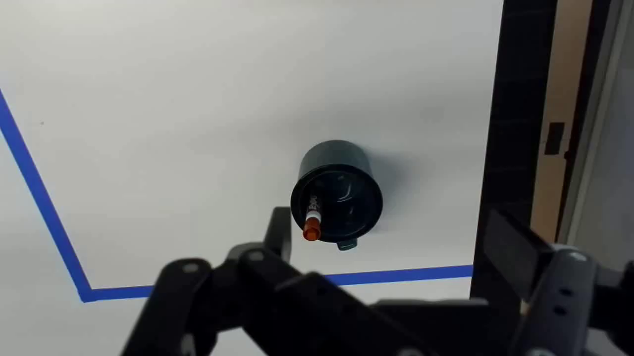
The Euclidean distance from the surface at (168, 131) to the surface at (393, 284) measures 401 mm.
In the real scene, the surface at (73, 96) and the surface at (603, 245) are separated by 1565 mm, point to point.
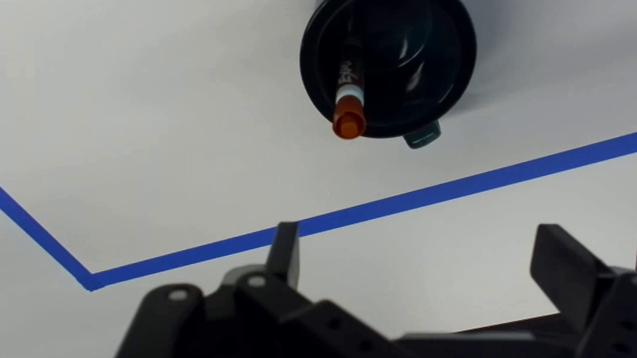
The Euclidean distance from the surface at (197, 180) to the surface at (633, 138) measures 408 mm.
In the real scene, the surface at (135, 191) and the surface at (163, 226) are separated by 51 mm, point to point.
